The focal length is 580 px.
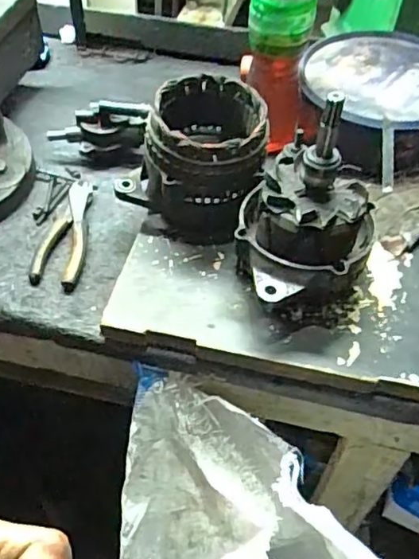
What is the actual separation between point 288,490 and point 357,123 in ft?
1.476

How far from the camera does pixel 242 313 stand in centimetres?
61.2

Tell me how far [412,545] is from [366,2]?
97.1 centimetres

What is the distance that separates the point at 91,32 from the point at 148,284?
592mm

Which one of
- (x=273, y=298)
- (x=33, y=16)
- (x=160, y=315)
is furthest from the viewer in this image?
(x=33, y=16)

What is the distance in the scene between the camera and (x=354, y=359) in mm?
581

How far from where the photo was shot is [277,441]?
619 mm

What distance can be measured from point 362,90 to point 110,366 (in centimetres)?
49.0

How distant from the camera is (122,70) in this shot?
38.98 inches

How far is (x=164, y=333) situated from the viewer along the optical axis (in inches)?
23.43

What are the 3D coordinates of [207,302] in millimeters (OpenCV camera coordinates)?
(-2, 25, 621)

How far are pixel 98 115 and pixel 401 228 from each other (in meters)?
0.406

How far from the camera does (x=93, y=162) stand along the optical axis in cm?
80.3

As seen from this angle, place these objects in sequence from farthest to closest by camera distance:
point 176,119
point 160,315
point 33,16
point 33,16 > point 176,119 > point 160,315

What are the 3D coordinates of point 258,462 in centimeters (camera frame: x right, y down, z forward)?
(5.4, 20.3, 64.0)

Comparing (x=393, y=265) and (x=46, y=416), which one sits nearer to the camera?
(x=393, y=265)

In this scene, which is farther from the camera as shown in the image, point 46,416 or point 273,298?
point 46,416

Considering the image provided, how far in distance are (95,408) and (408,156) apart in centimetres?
67.6

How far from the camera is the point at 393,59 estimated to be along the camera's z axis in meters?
0.845

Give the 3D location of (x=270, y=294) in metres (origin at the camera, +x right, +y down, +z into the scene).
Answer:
(0.057, 0.014, 0.552)

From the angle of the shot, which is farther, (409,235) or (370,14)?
(370,14)

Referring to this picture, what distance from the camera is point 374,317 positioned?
24.15 inches

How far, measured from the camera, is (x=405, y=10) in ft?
3.189
